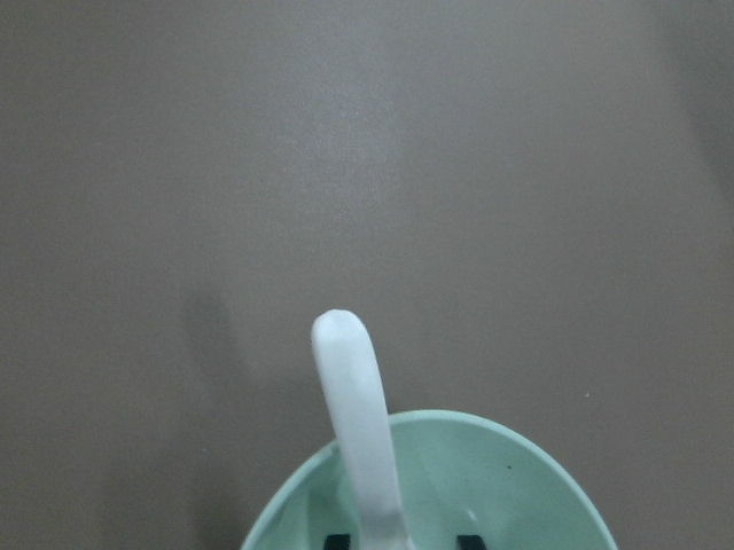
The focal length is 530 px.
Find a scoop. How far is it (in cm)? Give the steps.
Pixel: (340, 338)
Edge pixels: (337, 438), (388, 426)
Size in pixels = √((388 − 337)² + (438 − 426)²) = 52 px
Actual size ≈ 1.7 cm
Distance from the camera = focal length × actual size / size in pixels = 530 × 1.7 / 52 = 17.3 cm
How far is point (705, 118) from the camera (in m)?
0.396
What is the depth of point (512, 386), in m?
0.253
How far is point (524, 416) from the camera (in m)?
0.250
